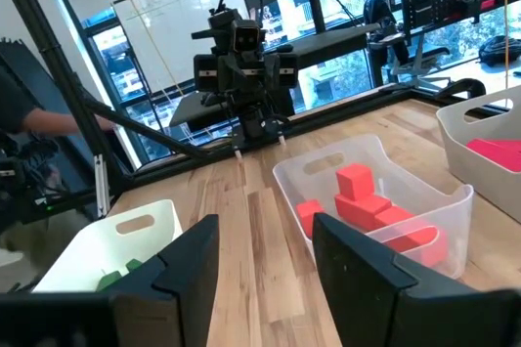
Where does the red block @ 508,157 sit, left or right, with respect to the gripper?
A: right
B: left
A: right

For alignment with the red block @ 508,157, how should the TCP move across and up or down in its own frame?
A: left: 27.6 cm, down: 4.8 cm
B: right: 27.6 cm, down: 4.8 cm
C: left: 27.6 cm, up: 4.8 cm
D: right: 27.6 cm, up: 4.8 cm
B: right: 27.6 cm, down: 4.8 cm

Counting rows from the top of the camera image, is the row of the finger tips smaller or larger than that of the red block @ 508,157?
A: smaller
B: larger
B: larger

